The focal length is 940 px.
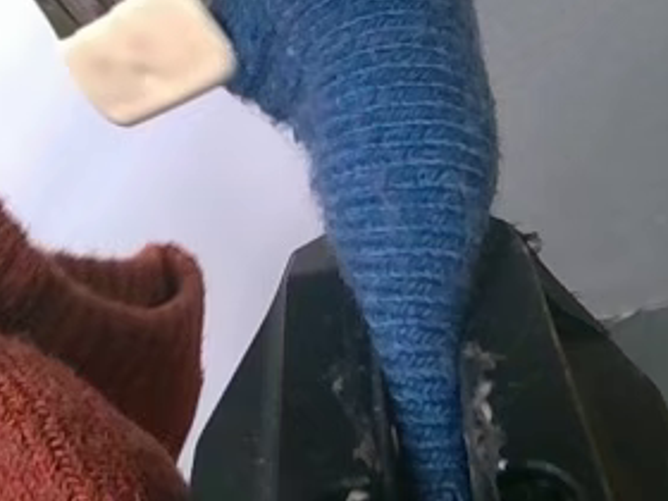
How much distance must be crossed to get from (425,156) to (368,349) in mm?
16

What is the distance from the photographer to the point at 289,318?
7.5cm

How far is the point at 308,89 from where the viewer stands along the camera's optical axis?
0.264 feet

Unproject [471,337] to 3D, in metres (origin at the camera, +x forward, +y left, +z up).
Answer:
(0.072, -0.010, -0.006)

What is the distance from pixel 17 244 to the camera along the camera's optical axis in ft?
0.33

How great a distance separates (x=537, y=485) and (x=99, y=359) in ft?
0.18

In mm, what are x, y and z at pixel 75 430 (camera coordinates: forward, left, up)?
(91, 25, -17)

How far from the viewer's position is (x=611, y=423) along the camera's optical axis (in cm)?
6.9

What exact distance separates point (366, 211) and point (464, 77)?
14 millimetres

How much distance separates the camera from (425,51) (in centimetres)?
7.8

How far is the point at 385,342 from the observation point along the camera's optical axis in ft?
0.24

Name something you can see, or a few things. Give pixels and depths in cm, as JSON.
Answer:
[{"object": "blue sock", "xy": [373, 34], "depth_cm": 7.8}]

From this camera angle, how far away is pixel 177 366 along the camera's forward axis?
109 mm

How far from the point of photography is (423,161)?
7.5 centimetres
